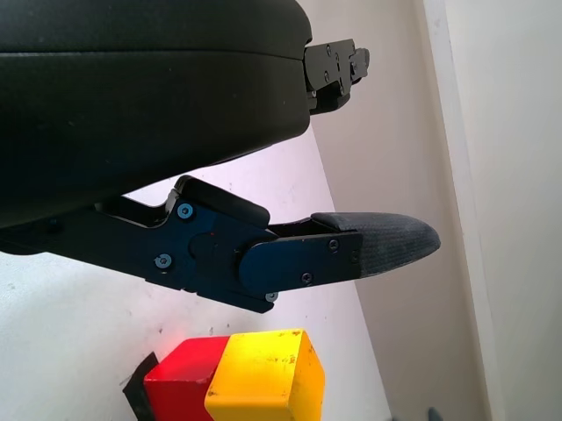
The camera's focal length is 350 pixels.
**What's the depth of pixel (458, 294) in this frame? No need to be exact.**
487mm

**Find the depth of pixel (552, 241). No need to be exact.**
425mm

**Between pixel (458, 294) and pixel (437, 170), how far is it? No need to be exact.**
188mm

